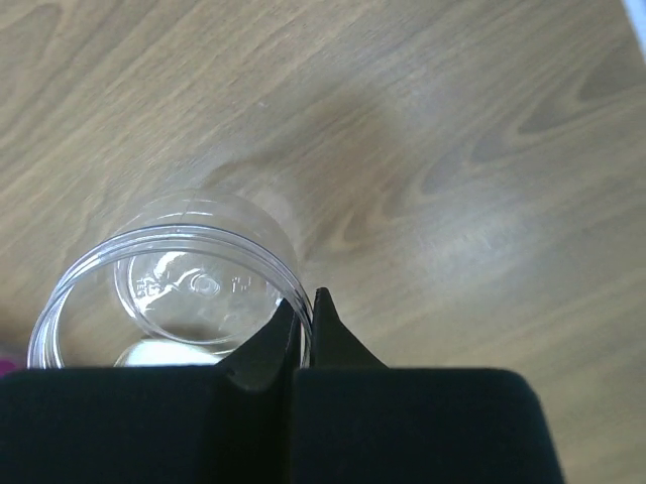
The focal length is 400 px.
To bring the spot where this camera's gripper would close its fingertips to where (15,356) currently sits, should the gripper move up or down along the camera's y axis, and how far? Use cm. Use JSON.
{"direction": "down", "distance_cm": 4.7}

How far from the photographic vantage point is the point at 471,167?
185 millimetres

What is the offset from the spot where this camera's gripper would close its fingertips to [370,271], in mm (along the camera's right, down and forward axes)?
(29, -6, 54)

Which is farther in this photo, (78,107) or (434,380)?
(78,107)

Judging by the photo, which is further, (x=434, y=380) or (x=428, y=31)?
(x=428, y=31)

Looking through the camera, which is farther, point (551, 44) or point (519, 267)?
point (519, 267)

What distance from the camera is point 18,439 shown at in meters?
0.03

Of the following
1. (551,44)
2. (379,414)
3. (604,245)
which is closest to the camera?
(379,414)

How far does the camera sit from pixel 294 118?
0.18 metres

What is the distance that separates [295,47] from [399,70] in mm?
47

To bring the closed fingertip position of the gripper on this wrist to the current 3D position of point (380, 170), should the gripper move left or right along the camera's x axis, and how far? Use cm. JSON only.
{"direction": "right", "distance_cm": 3.2}

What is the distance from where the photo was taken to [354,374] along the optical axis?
0.03 m

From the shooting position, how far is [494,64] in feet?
0.56

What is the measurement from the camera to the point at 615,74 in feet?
0.55

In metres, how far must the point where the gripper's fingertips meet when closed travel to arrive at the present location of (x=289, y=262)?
0.05

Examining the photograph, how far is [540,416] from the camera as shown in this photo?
3.2 cm

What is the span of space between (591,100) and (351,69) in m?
0.11

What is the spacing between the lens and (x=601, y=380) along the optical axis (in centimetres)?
21.0

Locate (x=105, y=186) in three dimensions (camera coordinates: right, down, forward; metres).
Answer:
(-0.113, -0.030, 0.202)

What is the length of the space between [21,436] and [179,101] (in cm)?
18.2

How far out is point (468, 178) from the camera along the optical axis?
0.611 ft

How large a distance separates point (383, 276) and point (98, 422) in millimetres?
178

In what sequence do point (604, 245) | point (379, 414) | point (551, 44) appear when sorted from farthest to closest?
point (604, 245) > point (551, 44) > point (379, 414)

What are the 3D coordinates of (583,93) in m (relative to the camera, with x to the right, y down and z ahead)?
(0.113, -0.066, 0.172)

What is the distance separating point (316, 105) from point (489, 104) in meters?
0.08

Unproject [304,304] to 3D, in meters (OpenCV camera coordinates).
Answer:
(-0.007, 0.019, 0.127)

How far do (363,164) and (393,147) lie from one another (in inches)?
0.62
